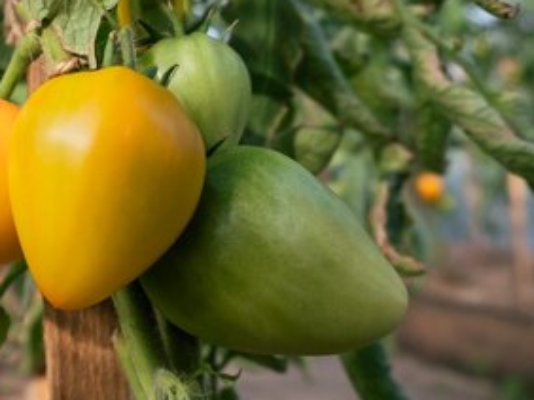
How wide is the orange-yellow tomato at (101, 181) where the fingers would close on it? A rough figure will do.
About 60 mm.
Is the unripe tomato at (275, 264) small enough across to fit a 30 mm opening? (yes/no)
No.
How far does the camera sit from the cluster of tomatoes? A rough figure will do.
About 463 mm.
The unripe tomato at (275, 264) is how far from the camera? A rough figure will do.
About 473 mm.
